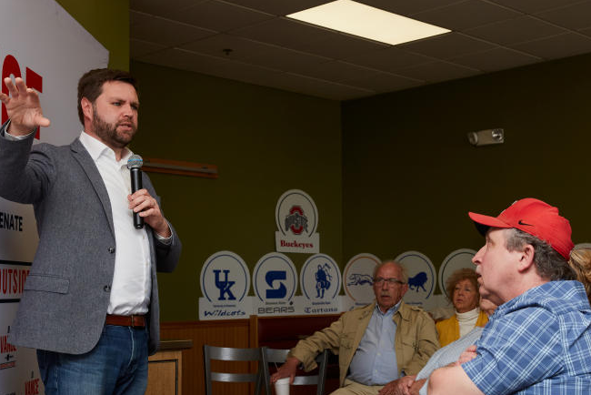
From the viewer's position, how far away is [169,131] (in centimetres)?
758

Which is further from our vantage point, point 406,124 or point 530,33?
point 406,124

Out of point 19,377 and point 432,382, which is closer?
point 432,382

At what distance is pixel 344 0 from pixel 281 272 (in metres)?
3.26

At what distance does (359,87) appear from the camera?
336 inches

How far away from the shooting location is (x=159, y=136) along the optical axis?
24.6ft

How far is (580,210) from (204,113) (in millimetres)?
3723

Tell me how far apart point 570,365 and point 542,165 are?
5.99 m

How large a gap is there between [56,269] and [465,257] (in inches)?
230

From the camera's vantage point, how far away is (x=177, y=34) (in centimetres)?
665

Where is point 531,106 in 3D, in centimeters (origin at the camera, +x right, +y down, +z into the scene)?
(226, -87, 750)

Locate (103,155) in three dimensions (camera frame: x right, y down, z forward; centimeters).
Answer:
(-65, -14, 271)

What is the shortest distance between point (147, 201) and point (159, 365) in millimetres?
2130

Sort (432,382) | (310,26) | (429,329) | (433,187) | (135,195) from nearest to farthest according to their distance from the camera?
(432,382), (135,195), (429,329), (310,26), (433,187)

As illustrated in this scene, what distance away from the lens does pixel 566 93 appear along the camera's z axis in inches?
285

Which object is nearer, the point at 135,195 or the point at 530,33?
the point at 135,195

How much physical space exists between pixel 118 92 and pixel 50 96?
76 cm

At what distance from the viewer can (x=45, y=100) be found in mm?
3279

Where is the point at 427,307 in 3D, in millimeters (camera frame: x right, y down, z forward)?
(1364, 1129, 8023)

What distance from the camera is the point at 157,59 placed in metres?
7.40

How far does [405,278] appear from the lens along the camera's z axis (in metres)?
5.11

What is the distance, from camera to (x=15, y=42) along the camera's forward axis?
2.97 metres

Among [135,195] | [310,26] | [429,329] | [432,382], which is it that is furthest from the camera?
[310,26]
